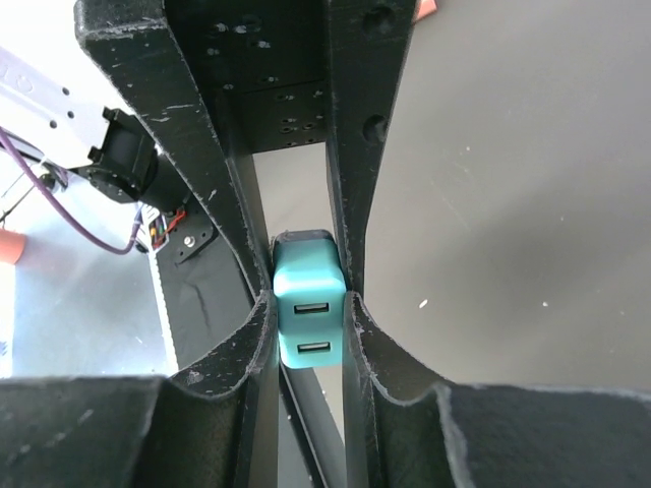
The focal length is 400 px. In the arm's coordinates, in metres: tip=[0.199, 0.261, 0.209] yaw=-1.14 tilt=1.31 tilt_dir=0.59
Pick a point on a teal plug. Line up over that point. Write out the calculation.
Teal plug: pixel (308, 277)
Where the gripper would land: (315, 301)
Gap right in the picture ~ 0.004 m
Gap up in the picture ~ 0.005 m
Picture right, in the arm's axes = (cos(yaw), sin(yaw)) = (cos(-1.14), sin(-1.14)) = (0.418, -0.909)
Picture up, in the arm's axes = (-sin(yaw), cos(yaw)) = (0.909, 0.418)
Move = gap right * picture right + gap up * picture up = 0.004 * (0.418, -0.909) + 0.005 * (0.909, 0.418) = (0.006, -0.002) m
New position = tip + move = (0.199, 0.261) + (0.006, -0.002) = (0.205, 0.259) m
Length of the move = sqrt(0.006**2 + (-0.002)**2) = 0.006 m
Lined up already (within 0.02 m)? 0.006 < 0.02, so yes
